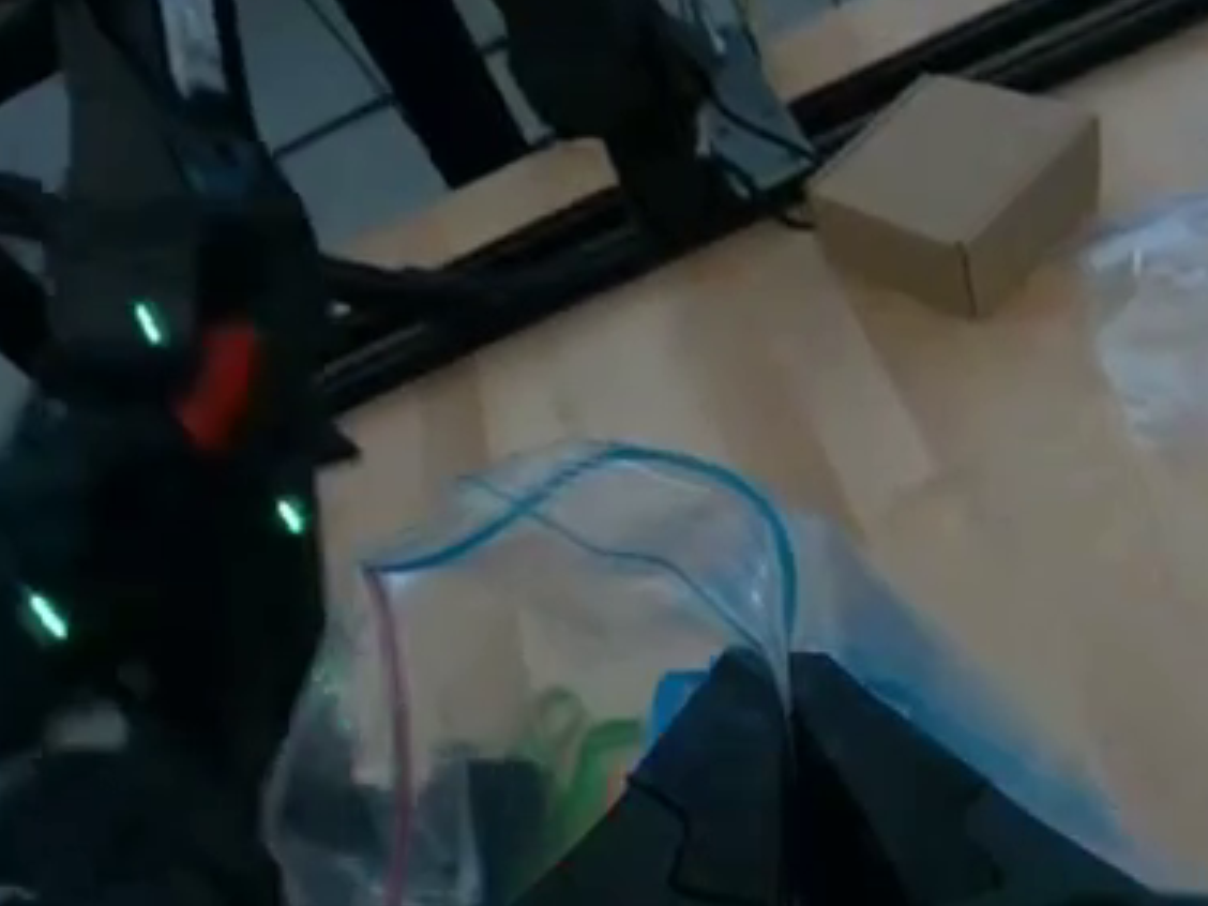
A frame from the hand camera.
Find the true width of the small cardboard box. ~12.5 centimeters
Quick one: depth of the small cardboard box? ~50.6 centimeters
